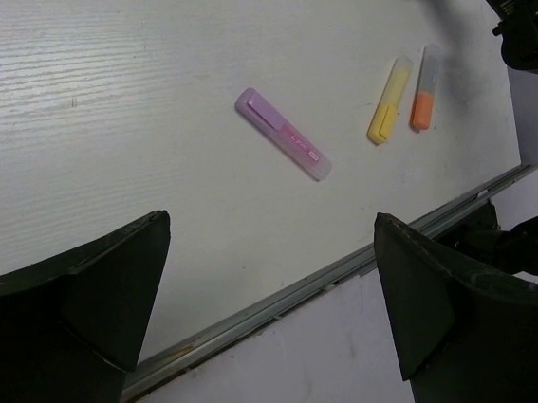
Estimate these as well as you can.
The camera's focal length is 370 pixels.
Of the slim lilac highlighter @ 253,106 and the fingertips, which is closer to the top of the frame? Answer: the slim lilac highlighter @ 253,106
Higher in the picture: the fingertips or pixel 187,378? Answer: the fingertips
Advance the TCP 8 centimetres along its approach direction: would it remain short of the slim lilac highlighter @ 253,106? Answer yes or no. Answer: yes
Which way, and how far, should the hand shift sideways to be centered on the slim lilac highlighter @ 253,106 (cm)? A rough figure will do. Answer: 2 centimetres left
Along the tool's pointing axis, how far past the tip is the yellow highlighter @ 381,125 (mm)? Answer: 231 millimetres
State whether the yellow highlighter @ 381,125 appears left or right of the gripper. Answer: right
